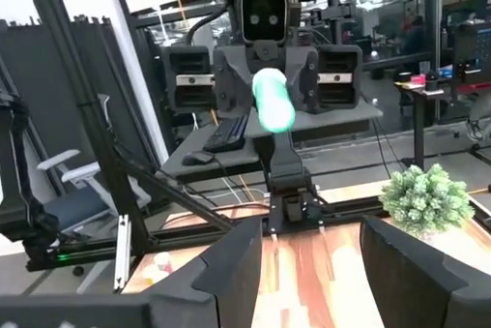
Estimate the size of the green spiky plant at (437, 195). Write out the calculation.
Real size ≈ 13.5 cm
Edges: (387, 210), (465, 187)
Apparent size = √((465 - 387)² + (210 - 187)²) = 81 px
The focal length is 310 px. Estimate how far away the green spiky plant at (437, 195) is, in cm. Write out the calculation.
Depth = focal length · real size / apparent size = 310 · 13.5 / 81 = 51.7 cm
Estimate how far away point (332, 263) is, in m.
0.581
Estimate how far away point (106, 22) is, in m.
2.894
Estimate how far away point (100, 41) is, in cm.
276.5
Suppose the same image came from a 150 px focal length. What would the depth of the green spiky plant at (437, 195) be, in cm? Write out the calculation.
Depth = focal length · real size / apparent size = 150 · 13.5 / 81 = 25.0 cm
